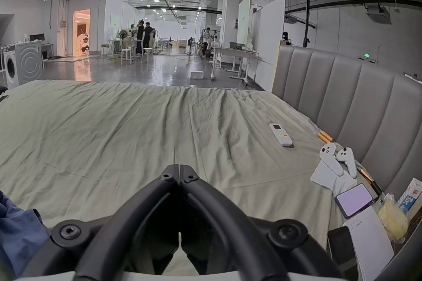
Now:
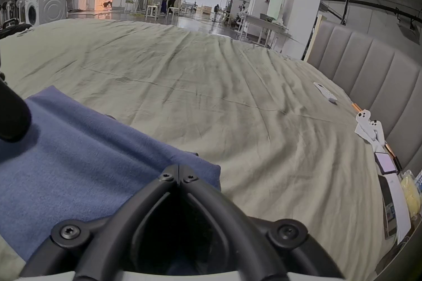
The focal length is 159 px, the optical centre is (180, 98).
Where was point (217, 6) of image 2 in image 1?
[191, 39]
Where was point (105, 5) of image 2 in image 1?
[83, 49]
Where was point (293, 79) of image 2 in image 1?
[241, 131]
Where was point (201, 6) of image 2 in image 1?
[176, 40]
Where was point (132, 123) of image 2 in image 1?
[65, 215]
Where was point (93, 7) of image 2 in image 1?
[71, 52]
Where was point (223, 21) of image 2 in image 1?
[198, 53]
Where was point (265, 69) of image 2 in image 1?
[209, 127]
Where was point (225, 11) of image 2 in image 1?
[199, 43]
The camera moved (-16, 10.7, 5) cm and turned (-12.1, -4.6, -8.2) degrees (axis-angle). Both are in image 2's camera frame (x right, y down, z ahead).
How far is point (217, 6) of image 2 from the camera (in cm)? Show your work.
Same point in image 1: (191, 39)
Lens distortion: too large to triangulate
Depth ≈ 564.8 cm
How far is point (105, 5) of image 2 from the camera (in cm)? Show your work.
Same point in image 1: (83, 49)
Lens distortion: too large to triangulate
Depth ≈ 588.6 cm
